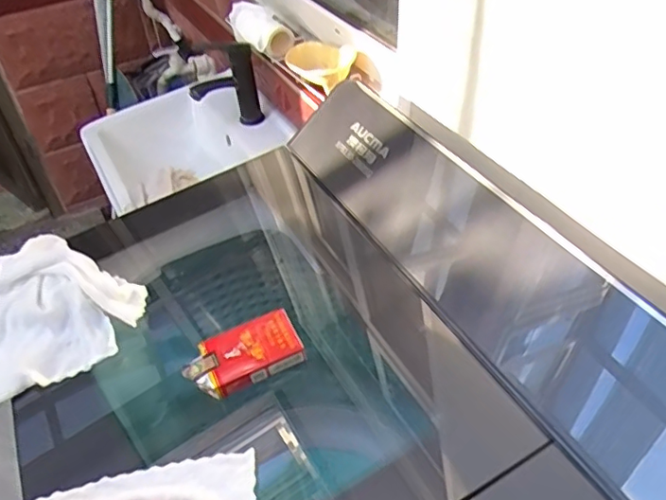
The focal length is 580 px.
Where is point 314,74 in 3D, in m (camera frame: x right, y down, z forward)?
(-0.029, -0.271, 0.898)

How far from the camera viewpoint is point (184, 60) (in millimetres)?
1281

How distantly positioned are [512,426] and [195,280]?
1.42 metres

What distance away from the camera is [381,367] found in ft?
6.94

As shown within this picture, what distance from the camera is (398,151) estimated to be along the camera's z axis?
665mm

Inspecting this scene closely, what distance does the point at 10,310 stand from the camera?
24.34 inches

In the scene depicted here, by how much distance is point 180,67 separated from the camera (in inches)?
50.49

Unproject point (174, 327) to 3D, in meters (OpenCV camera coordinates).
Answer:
(-0.239, 0.116, 0.874)

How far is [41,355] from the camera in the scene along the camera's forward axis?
1.934 ft

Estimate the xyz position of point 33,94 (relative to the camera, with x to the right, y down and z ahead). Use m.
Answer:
(-1.068, -0.555, 2.071)

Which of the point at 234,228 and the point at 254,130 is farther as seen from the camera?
the point at 254,130

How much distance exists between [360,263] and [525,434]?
30.13 inches

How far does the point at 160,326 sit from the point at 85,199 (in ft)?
4.65

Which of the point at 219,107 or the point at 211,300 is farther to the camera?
the point at 219,107

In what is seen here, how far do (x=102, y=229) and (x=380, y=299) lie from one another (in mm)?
1291

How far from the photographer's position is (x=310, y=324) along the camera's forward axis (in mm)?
2807

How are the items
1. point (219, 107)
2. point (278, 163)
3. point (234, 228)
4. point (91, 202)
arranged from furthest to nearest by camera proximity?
point (91, 202) > point (278, 163) > point (219, 107) > point (234, 228)

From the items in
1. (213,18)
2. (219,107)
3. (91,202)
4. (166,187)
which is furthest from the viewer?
(91,202)

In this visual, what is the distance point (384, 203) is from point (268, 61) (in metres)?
0.51

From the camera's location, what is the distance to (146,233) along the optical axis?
2.423 ft

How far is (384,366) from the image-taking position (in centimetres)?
209.6

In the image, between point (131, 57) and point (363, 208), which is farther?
point (131, 57)

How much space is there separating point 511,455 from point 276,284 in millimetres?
1314
